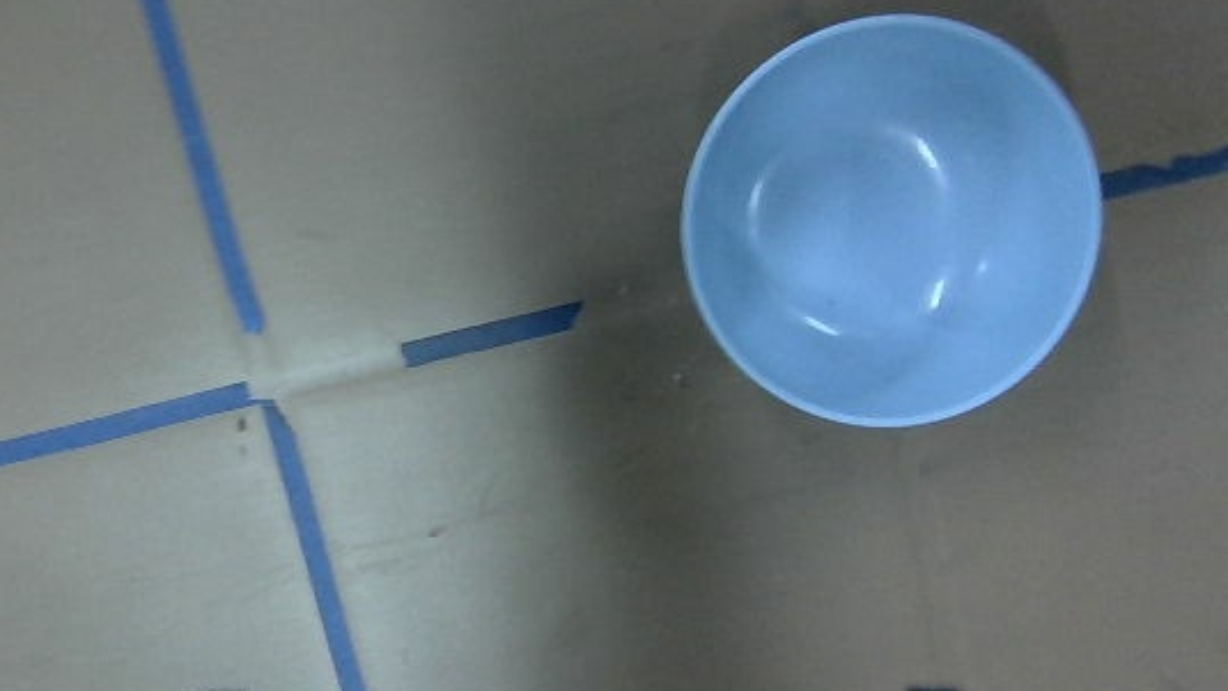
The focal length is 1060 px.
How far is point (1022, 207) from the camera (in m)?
0.375
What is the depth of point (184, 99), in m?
0.412
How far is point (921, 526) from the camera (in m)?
0.420
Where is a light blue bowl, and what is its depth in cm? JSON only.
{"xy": [894, 200], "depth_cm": 39.7}
